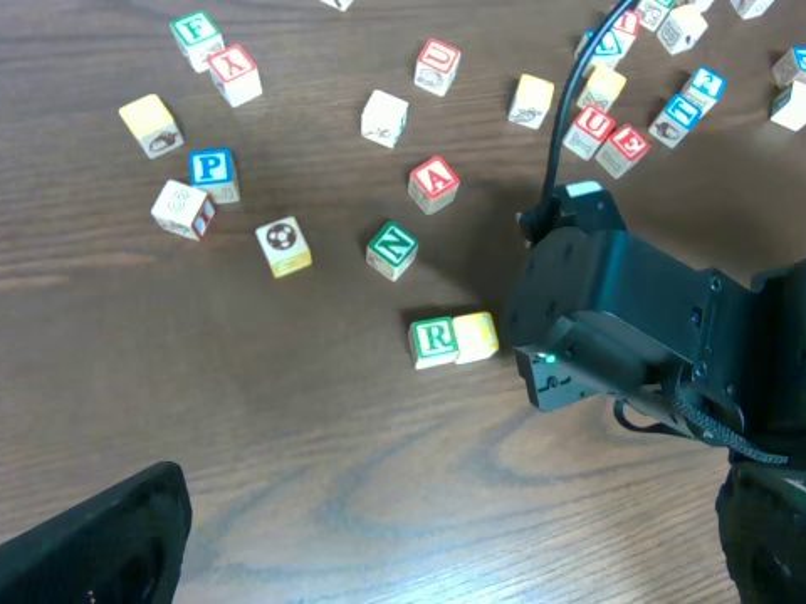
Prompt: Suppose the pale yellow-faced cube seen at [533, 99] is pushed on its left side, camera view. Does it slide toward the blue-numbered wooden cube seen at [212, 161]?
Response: no

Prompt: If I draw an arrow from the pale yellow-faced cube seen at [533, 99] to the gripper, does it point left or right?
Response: left

